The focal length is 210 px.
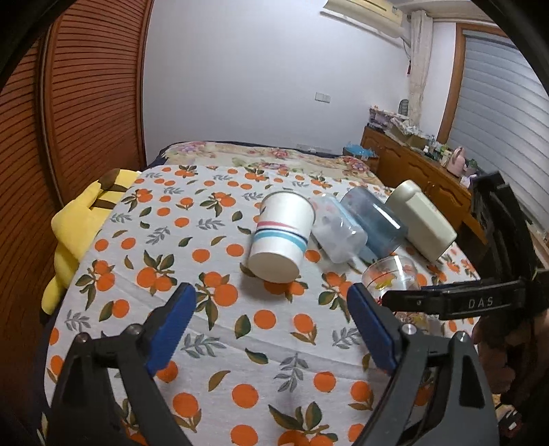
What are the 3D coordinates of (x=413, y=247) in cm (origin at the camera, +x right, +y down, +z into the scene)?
(25.5, 3.5, 31.8)

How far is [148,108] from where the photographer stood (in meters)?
1.664

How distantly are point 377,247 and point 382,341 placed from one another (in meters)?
0.214

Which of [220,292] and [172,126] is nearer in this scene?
[220,292]

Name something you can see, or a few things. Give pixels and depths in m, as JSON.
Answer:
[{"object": "paper cup", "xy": [281, 236], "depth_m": 0.200}]

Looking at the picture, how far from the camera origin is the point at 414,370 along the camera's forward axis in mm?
47

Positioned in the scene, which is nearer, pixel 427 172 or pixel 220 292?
pixel 220 292

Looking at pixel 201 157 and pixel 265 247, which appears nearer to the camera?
pixel 265 247

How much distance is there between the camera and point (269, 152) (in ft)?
4.417

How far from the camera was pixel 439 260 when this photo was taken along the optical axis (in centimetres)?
30.0

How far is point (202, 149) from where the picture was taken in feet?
3.896

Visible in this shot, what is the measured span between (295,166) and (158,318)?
1245mm

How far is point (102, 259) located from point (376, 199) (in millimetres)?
386

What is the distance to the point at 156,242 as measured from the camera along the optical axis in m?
0.234

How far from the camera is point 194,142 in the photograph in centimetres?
126.8

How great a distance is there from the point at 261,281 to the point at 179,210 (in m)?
0.166

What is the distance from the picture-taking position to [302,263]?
0.251 metres

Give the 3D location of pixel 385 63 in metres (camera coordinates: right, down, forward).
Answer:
(1.290, -1.877, 1.590)
